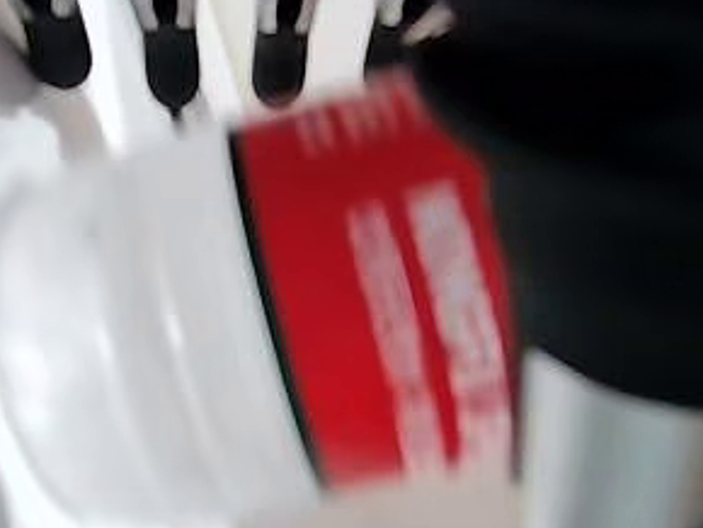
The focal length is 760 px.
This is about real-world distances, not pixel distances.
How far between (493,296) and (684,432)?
5.3cm

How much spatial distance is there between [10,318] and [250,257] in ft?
0.14

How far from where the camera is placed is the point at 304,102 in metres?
0.14

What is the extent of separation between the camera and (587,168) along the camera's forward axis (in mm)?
60

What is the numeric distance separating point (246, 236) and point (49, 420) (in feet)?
0.15

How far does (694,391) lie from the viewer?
68 mm

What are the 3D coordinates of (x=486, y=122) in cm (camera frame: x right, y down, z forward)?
(1.0, -1.1, 6.4)

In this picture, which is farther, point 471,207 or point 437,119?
point 471,207

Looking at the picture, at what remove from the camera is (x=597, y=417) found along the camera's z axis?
7.3 cm

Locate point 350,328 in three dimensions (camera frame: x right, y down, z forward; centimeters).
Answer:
(0.0, 1.0, 12.2)

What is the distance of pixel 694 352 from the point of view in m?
0.07

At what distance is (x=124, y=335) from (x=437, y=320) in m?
0.05

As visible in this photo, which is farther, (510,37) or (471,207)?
(471,207)

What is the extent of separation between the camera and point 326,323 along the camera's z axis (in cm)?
12.2

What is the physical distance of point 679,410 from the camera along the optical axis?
6.9cm

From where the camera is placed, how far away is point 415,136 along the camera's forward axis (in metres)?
0.13

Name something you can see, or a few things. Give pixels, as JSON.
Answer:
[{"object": "bottle", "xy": [265, 325]}]
